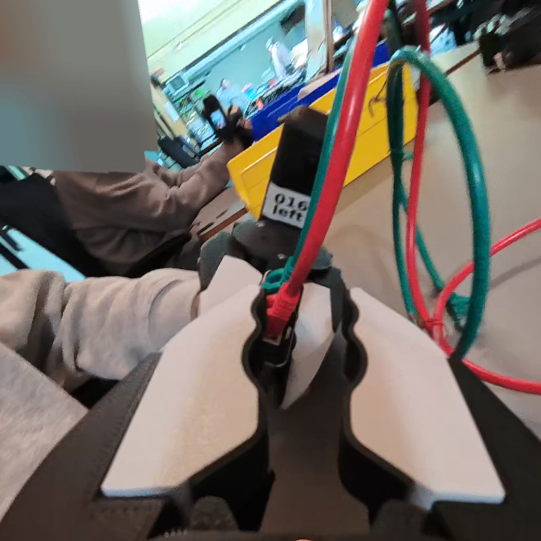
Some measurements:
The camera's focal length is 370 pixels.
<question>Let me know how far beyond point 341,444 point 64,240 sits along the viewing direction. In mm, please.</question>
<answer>1142 mm behind.</answer>
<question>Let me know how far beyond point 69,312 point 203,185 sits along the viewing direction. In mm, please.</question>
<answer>727 mm behind.</answer>
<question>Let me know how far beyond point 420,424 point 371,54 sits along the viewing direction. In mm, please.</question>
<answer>35 mm behind.</answer>
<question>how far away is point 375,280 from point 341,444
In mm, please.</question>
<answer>Roughly 256 mm.</answer>
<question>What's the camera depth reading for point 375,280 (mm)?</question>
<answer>Maybe 316 mm.</answer>
